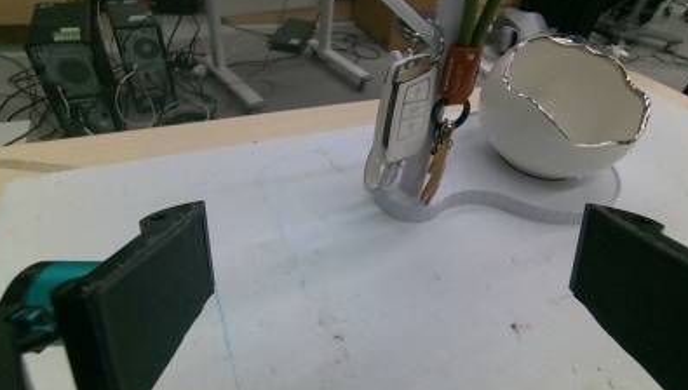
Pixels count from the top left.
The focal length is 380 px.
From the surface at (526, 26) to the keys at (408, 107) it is 232.5 cm.
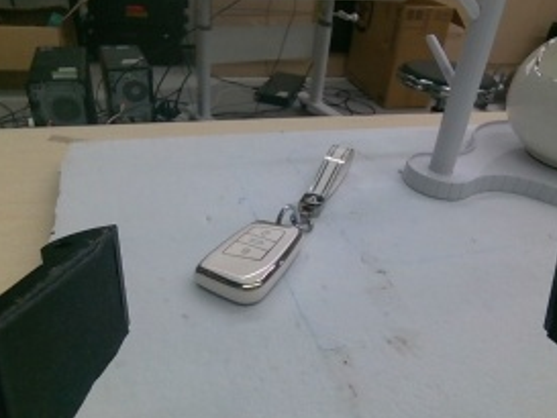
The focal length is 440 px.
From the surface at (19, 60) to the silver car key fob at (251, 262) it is 231.0 cm.
